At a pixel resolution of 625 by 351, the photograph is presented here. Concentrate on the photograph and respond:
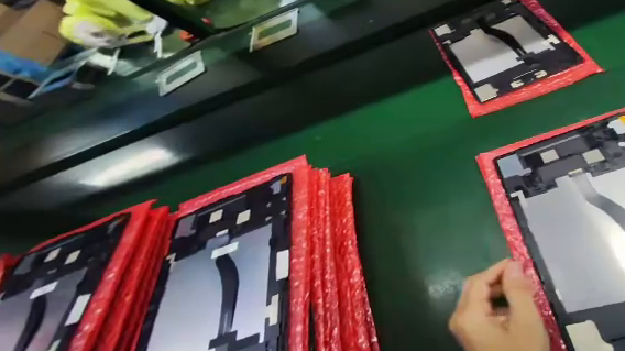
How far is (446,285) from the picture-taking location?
383 millimetres

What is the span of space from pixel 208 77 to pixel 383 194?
0.85m

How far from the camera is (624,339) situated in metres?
0.22

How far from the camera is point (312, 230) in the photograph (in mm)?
405

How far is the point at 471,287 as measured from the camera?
29.2 cm

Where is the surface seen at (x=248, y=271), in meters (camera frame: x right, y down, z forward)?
(-0.049, 0.115, 0.408)

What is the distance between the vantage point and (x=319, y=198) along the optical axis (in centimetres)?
43.8

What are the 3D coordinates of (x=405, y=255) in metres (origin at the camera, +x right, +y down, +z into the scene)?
(0.102, 0.124, 0.419)

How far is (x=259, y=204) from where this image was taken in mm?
456

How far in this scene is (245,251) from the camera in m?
0.43

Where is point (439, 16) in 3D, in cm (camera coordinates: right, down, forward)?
(20.1, -37.5, 55.0)

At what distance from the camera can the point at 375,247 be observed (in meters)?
0.45

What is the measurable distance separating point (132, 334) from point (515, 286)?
0.38 metres

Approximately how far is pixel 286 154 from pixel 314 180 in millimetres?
179

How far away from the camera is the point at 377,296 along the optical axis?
1.405 ft
